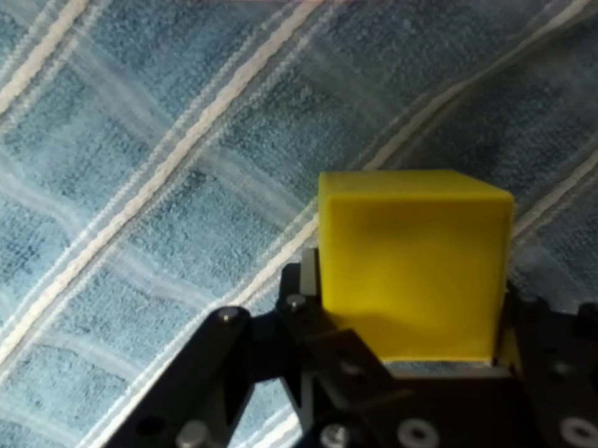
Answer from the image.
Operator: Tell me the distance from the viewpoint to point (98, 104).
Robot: Around 14.3 cm.
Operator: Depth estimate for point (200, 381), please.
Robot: Around 9.2 cm.
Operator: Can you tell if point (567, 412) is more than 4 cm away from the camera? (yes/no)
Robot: Yes.
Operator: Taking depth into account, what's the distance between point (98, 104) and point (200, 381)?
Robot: Around 10.1 cm.
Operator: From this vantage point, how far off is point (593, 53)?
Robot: Around 14.1 cm.
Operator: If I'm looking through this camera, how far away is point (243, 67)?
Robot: Around 13.8 cm.
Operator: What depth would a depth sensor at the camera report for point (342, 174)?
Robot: Around 14.9 cm.
